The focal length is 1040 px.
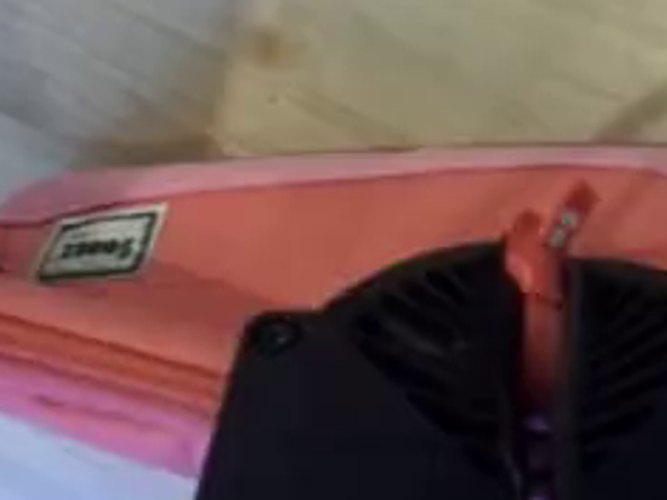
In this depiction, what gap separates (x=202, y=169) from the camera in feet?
0.934

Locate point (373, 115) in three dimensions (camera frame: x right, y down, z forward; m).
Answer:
(0.011, -0.037, 0.285)

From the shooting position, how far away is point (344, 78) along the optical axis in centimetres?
28.8

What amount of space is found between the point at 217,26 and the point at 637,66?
121 millimetres

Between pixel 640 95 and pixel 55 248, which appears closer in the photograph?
pixel 640 95

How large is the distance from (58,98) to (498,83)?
0.138m

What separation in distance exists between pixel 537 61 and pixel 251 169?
3.12 inches

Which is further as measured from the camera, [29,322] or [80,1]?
[80,1]

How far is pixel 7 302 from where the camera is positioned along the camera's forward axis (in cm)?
23.5

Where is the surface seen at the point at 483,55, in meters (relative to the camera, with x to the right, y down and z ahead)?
(0.039, -0.051, 0.269)

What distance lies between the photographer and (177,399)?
0.713ft

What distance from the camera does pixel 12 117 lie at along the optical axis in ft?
1.112

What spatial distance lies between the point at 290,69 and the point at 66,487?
0.502 ft

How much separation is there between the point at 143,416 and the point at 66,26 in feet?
0.473

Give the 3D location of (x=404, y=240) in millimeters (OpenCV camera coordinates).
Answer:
(16, -2, 226)

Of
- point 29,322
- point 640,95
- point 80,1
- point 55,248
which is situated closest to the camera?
point 29,322

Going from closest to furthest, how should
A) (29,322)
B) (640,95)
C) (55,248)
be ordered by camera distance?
(29,322) → (640,95) → (55,248)

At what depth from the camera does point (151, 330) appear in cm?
22.8

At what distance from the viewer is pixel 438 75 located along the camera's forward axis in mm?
275

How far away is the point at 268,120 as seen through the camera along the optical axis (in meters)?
0.300

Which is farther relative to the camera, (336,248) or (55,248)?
(55,248)

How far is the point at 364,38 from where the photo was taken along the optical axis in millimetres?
283

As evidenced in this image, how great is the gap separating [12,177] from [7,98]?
24 mm
